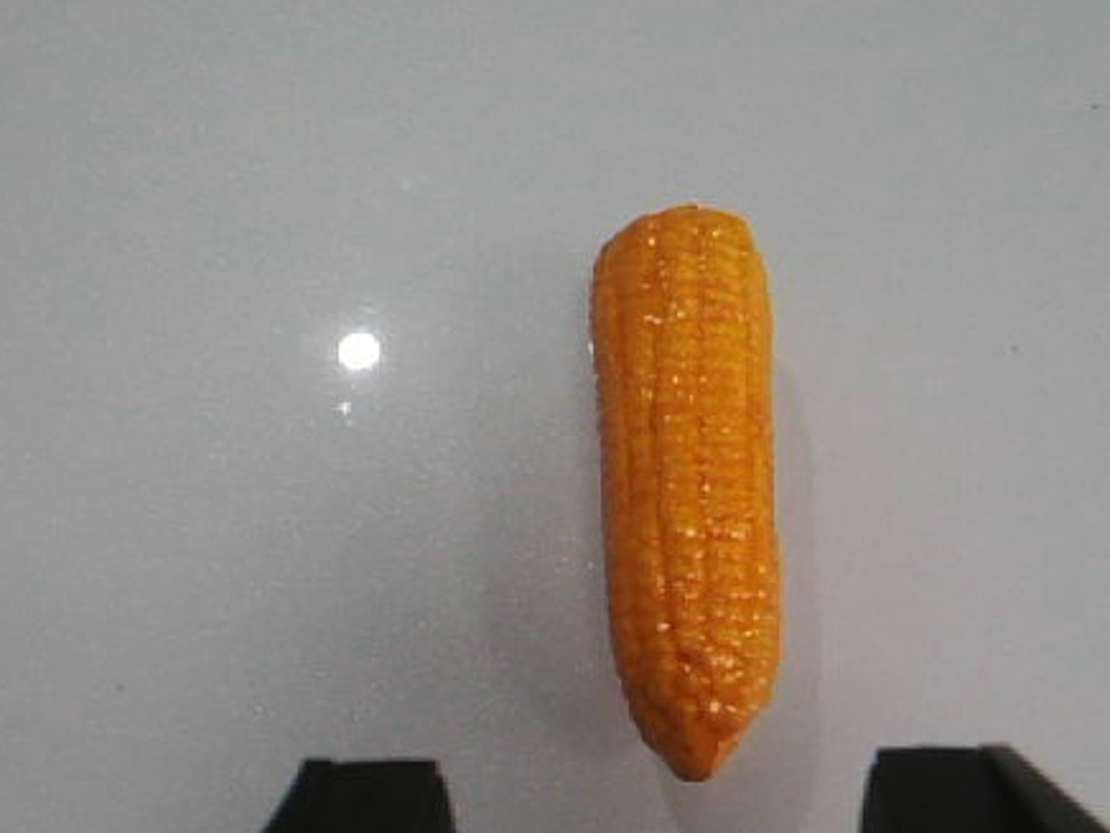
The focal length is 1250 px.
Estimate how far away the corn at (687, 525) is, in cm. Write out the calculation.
Real size: about 13.3 cm
Edges: (677, 207), (696, 780)
Size in pixels = sqrt((696 - 677)^2 + (780 - 207)^2) = 573 px
Distance = focal length * real size / size in pixels = 1250 * 13.3 / 573 = 29.0 cm
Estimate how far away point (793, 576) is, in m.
0.307
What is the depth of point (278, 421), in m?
0.326
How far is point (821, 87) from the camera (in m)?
0.365
